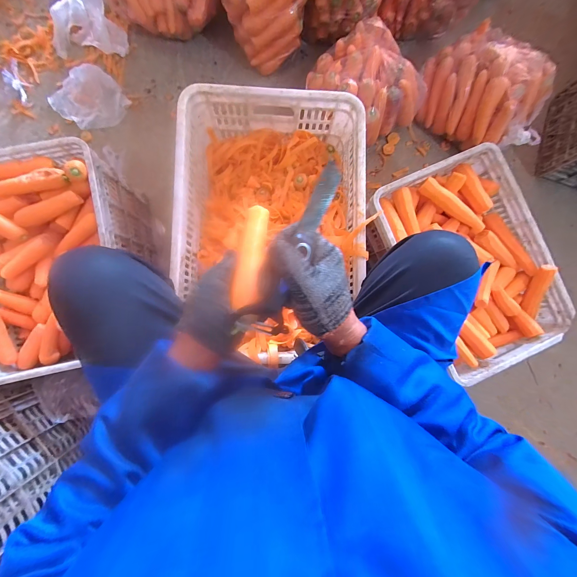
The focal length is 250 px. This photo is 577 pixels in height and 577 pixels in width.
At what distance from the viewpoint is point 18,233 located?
0.623 metres

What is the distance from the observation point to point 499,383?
2.997ft

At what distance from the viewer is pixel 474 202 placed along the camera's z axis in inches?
26.17

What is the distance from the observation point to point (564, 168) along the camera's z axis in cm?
88.9

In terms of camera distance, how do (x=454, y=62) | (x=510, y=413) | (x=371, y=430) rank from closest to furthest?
(x=371, y=430)
(x=454, y=62)
(x=510, y=413)

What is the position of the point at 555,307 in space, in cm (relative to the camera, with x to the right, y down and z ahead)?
(68.3, 4.7, 65.0)

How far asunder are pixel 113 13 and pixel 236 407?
4.590ft

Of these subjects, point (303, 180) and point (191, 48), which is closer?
point (303, 180)

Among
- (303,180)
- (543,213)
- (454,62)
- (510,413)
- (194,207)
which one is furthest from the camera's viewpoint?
(543,213)

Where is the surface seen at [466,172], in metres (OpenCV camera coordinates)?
(0.463, -0.300, 0.661)

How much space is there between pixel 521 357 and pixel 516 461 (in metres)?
0.514

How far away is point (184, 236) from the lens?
0.563 m

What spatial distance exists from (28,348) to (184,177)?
22.87 inches

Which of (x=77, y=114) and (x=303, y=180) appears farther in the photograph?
(x=77, y=114)

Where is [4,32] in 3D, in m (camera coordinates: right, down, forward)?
(-0.997, -0.898, 0.892)

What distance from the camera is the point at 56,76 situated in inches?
35.24

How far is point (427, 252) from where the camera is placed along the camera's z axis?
38.6 cm

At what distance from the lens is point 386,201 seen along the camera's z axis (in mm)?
659

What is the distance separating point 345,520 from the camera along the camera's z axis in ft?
0.518

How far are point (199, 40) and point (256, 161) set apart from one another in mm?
633

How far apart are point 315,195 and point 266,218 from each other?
1.269 feet

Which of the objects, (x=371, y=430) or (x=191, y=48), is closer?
(x=371, y=430)

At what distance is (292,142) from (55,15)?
96.9 cm
